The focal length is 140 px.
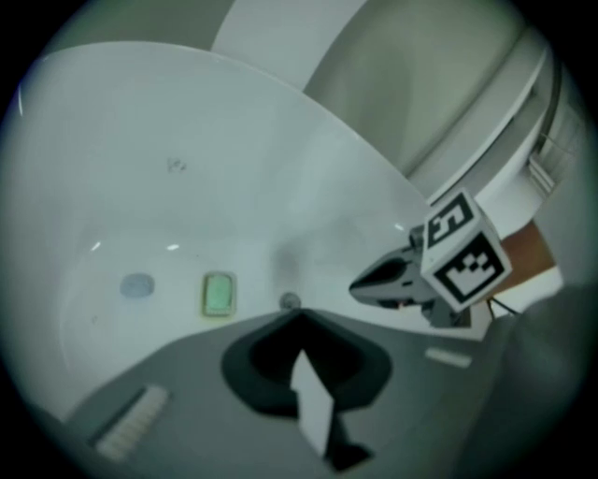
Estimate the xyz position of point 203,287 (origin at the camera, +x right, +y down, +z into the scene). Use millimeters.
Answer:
(-240, 120, 301)

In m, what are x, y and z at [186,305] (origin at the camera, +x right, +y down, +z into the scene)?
(-0.262, 0.153, 0.257)

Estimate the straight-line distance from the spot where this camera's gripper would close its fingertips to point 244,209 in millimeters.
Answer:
308

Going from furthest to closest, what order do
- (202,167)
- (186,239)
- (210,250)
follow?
(210,250)
(186,239)
(202,167)

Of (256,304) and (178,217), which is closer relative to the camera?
(178,217)

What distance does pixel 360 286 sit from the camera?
7.60 inches

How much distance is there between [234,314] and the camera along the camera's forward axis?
1.007 ft

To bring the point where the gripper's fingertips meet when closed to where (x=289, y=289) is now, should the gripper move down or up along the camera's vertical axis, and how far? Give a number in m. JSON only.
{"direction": "down", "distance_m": 0.105}

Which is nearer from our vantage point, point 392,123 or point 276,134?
point 276,134

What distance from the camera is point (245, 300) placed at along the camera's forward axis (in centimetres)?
34.3

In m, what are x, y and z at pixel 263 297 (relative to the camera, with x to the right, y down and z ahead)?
(-0.103, 0.165, 0.374)

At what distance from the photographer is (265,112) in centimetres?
19.8

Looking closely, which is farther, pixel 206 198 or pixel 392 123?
pixel 392 123

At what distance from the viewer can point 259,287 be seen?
15.15 inches

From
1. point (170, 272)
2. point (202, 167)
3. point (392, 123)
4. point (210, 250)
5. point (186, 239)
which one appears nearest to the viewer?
point (202, 167)

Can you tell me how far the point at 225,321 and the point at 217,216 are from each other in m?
0.259

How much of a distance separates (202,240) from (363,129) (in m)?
0.686

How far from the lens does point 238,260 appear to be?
390mm

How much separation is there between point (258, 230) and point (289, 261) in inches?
5.84

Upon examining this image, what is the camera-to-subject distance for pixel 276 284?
41.6cm

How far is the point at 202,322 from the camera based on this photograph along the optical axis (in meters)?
0.259

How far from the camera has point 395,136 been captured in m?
0.469

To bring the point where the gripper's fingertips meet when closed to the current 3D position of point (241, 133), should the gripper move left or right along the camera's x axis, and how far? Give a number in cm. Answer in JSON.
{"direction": "left", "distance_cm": 11.5}

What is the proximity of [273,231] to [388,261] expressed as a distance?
32.6cm

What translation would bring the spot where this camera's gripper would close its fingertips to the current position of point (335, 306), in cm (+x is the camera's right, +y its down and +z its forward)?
(11.5, 17.3, 33.2)

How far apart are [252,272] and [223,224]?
0.161 metres

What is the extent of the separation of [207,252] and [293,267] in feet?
0.889
